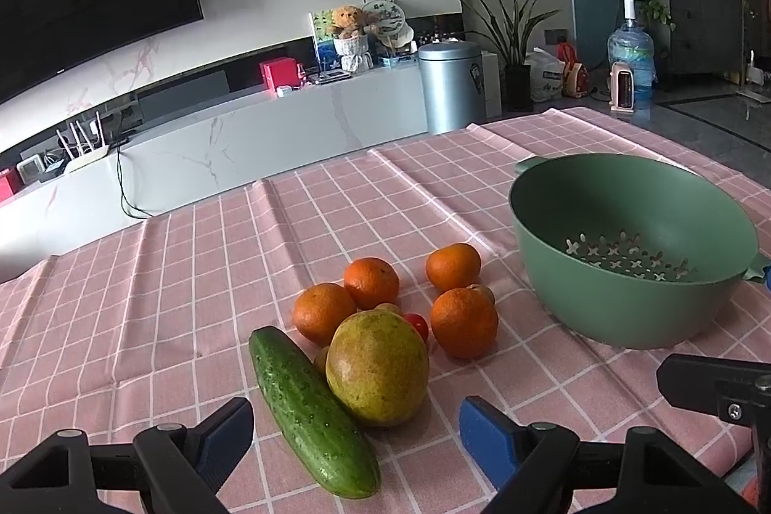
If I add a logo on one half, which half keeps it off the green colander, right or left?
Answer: left
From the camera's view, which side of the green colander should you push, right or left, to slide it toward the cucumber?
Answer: right
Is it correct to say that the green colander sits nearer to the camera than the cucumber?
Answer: no
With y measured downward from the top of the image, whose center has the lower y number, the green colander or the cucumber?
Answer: the green colander
